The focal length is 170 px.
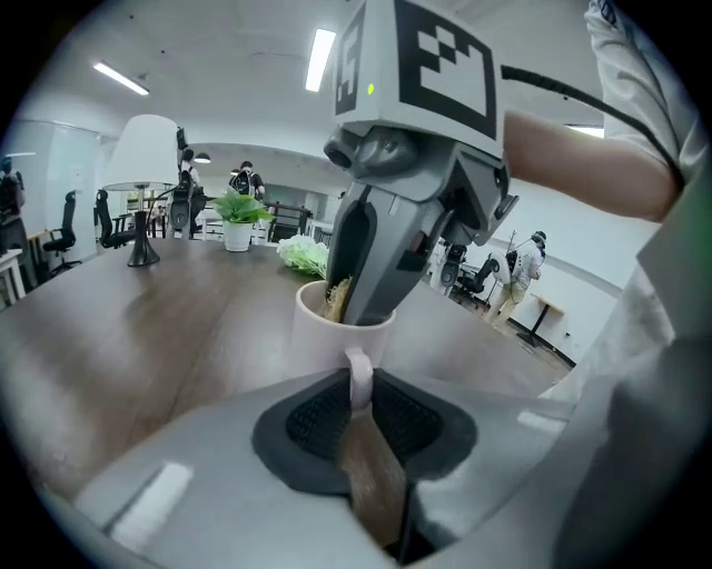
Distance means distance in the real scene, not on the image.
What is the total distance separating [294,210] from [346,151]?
4.14 m

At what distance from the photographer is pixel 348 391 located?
0.248 ft

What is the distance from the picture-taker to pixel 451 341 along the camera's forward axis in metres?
0.28

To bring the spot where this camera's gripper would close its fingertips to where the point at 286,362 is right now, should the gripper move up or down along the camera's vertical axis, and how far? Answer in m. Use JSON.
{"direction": "down", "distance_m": 0.031}

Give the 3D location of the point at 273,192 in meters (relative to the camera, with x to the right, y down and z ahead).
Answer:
(-2.035, -2.247, 3.539)

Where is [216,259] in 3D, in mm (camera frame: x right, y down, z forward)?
(-390, -71, 385)

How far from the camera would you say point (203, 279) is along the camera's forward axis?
10.71 inches

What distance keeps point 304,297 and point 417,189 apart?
0.354ft

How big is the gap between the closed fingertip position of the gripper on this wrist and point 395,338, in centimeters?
15.9

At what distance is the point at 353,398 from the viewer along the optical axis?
7.6 centimetres

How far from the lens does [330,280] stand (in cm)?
14.9

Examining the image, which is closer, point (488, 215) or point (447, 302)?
point (488, 215)

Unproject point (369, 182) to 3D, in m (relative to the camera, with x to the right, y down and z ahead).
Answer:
(0.009, -0.076, 0.113)

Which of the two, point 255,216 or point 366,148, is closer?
point 366,148

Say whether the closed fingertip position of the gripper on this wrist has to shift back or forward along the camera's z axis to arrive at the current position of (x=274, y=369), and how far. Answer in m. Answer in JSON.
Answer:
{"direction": "forward", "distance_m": 0.042}

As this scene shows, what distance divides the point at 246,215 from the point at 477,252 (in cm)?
403.2

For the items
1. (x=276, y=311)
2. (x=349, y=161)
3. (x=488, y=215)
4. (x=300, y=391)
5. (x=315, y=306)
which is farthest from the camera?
(x=276, y=311)

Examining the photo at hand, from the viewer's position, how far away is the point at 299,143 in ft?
8.60

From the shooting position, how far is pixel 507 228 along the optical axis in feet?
8.45

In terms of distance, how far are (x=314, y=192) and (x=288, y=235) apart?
126.1cm

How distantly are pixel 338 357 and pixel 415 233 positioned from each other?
0.282ft

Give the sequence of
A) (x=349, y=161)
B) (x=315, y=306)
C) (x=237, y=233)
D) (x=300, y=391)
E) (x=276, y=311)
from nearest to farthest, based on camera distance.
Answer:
(x=300, y=391)
(x=349, y=161)
(x=315, y=306)
(x=276, y=311)
(x=237, y=233)

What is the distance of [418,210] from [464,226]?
0.196 ft

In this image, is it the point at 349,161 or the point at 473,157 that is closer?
the point at 473,157

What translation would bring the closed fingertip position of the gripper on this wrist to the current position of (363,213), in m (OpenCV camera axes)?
(-0.003, -0.113, 0.024)

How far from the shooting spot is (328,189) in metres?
3.87

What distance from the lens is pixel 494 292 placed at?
9.398 ft
